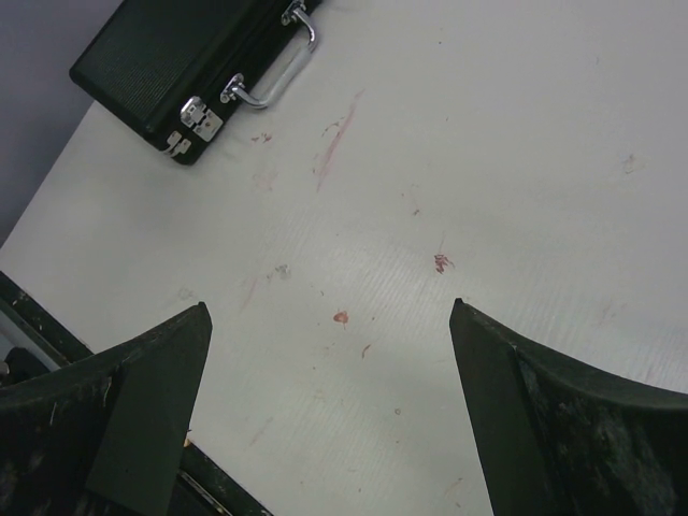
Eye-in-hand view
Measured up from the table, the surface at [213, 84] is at 1.8 in.
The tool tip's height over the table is 7.3 in.
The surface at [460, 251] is 0.0 in above the table.
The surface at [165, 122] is 2.4 in above the table.
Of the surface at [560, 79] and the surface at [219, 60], the surface at [219, 60] is higher.
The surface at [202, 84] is 2.1 in above the table.
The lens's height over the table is 12.7 in.
